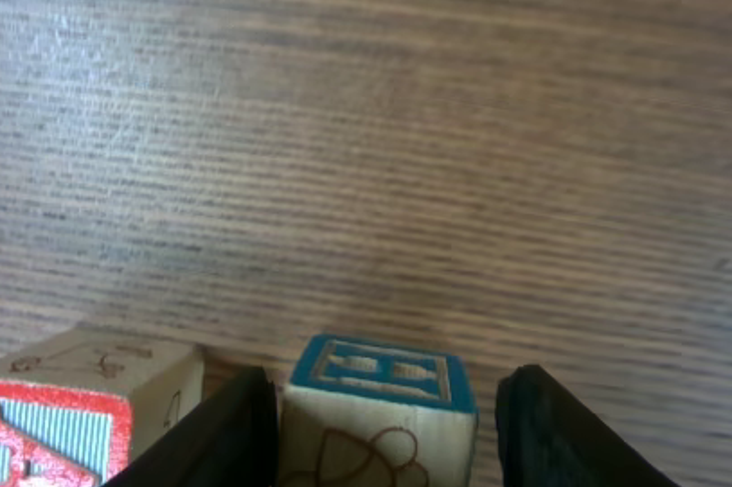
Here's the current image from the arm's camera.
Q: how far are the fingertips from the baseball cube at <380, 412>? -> 1.5 cm
